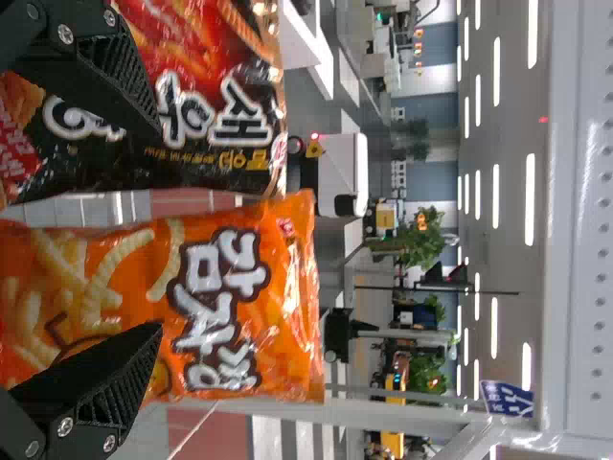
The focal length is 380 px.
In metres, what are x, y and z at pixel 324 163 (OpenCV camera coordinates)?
(0.118, -0.565, 3.316)

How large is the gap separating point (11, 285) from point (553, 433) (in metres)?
0.360

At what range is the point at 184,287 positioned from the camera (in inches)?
9.55

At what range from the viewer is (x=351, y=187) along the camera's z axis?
10.585 feet

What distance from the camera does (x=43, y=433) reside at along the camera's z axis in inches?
3.26

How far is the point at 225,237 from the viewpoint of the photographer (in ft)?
0.836

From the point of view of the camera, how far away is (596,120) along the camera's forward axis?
9.02 inches

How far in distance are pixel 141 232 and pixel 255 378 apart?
0.427ft

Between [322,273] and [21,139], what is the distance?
4.662 metres

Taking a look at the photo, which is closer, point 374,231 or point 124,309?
point 124,309

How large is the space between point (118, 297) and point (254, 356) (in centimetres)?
9.8

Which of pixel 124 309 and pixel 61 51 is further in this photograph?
pixel 124 309

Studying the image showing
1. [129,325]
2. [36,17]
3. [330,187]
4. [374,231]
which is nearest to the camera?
[36,17]

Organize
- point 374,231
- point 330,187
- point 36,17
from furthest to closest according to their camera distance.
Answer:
point 374,231 → point 330,187 → point 36,17

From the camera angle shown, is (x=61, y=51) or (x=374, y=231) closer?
(x=61, y=51)

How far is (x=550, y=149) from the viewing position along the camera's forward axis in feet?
0.777

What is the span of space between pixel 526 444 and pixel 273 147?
276mm

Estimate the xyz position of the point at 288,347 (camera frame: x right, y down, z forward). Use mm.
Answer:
(-16, 86, 270)

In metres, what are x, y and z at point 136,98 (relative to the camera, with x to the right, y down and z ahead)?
(-0.064, -0.048, 0.138)

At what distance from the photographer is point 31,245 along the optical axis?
0.223 meters

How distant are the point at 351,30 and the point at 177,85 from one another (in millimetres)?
6492

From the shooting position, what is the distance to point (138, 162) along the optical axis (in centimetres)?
24.2

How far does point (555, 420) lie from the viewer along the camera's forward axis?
0.842 feet
